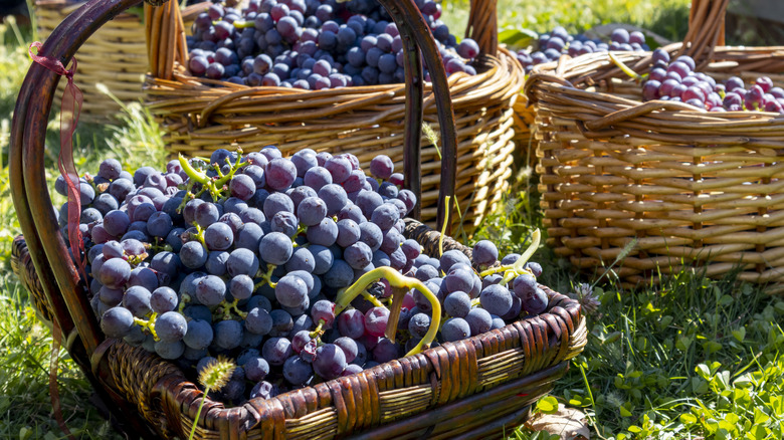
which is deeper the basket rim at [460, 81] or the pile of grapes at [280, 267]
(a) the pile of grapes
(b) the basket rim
(b)
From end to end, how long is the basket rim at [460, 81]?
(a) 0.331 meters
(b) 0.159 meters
(a)
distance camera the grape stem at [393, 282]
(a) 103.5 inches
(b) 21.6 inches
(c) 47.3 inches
(b)
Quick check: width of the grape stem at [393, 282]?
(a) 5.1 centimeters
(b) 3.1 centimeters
(a)
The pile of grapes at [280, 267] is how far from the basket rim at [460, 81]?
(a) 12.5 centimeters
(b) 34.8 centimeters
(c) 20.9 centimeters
(b)
